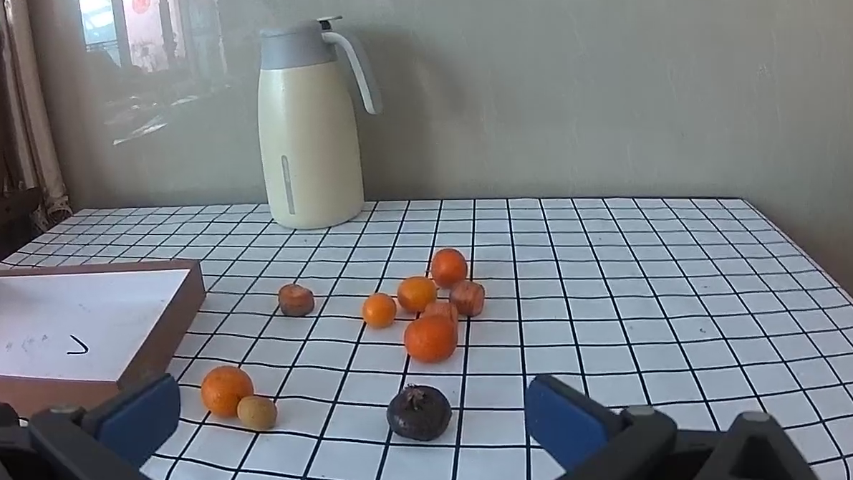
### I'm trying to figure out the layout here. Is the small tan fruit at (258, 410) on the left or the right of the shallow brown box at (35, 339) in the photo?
right

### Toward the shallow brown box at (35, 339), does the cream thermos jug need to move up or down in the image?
down

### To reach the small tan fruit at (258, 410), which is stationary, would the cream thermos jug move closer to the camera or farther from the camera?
closer

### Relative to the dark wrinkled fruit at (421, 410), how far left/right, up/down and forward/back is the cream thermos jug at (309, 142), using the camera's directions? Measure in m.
0.102 metres left; 0.245 metres up; 0.326 metres forward

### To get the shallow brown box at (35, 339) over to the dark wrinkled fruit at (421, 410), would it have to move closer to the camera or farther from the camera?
closer

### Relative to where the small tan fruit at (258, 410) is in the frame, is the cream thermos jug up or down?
up

